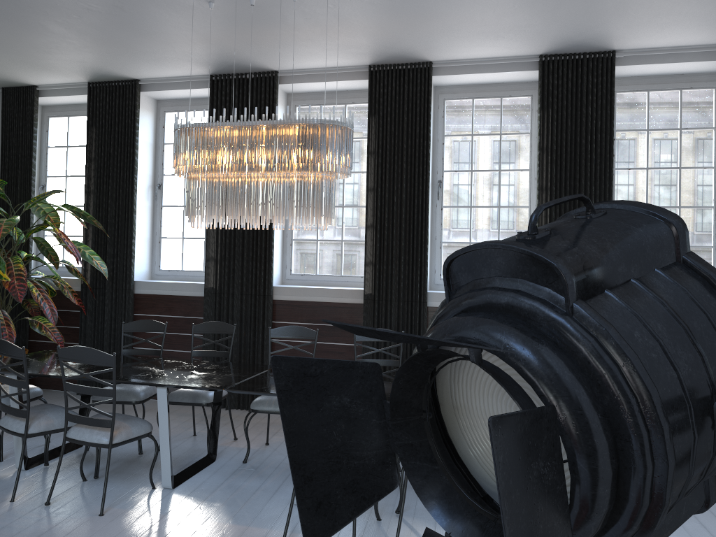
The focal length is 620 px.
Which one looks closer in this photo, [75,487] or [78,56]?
[75,487]

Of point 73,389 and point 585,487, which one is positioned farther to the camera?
point 73,389

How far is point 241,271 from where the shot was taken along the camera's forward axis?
608 cm

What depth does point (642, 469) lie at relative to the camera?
51cm

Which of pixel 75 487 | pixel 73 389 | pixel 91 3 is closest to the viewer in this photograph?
pixel 73 389

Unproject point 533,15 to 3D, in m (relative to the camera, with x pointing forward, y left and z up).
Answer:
(4.53, -1.28, 1.67)

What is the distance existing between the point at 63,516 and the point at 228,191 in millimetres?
2130

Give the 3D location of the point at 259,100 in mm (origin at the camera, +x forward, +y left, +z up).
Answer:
(6058, 967, 1401)

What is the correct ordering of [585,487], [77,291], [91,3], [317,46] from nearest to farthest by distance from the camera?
[585,487] → [91,3] → [317,46] → [77,291]

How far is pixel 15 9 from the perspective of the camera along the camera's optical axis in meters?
4.66

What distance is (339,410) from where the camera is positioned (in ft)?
2.12

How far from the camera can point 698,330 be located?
60cm

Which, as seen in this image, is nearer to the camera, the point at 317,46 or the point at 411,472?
the point at 411,472

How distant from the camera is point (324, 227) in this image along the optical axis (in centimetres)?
402

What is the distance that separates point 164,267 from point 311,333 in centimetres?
261

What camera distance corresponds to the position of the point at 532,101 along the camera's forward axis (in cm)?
579

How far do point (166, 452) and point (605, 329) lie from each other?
3869mm

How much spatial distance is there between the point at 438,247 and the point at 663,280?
5.36 meters

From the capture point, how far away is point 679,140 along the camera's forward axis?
5458mm

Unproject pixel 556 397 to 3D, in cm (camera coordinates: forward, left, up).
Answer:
(52, -17, -13)

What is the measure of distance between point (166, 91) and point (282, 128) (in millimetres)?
3089

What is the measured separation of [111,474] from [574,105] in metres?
4.59

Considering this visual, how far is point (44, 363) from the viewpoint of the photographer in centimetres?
441
